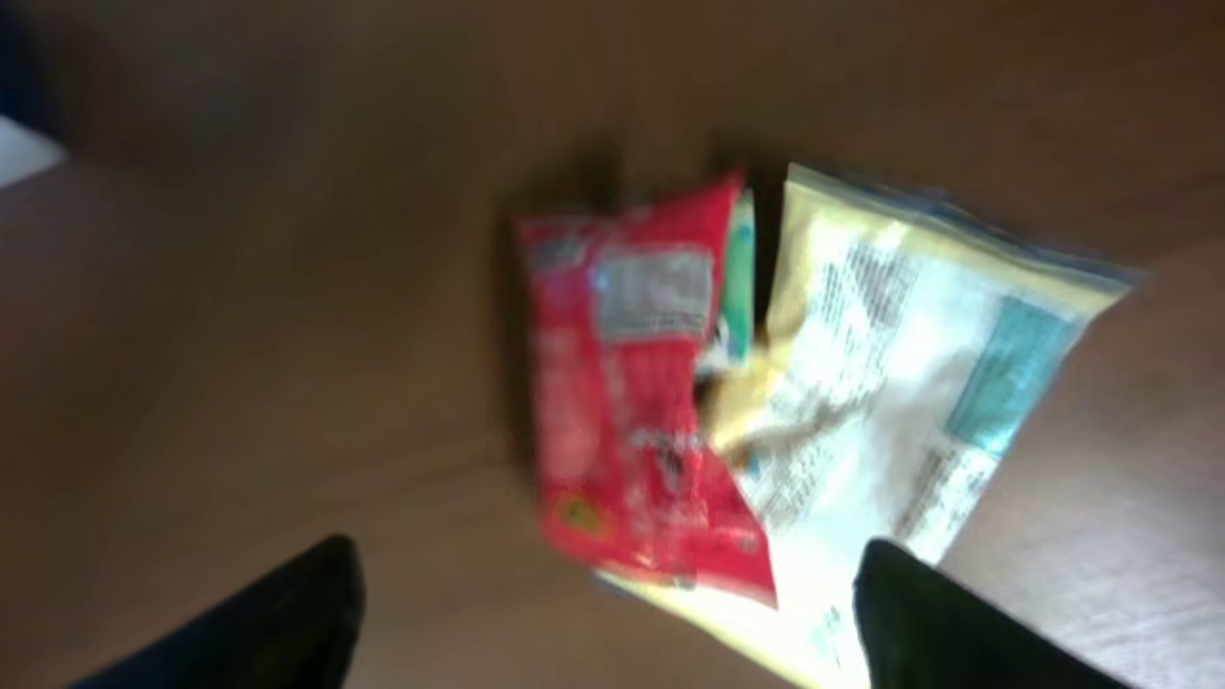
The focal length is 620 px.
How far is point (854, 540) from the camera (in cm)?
24.8
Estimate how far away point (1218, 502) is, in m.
0.26
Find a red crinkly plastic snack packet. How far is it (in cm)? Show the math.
Position in the image: (644, 510)
Opposite edges: (629, 210), (659, 580)
Size in the image = √((659 − 629)² + (580 − 210)²) = 371 px
Physical size ≈ 14.1 cm
Depth = focal length × physical size / size in the image = 620 × 14.1 / 371 = 23.6 cm
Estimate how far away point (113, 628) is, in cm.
36.5
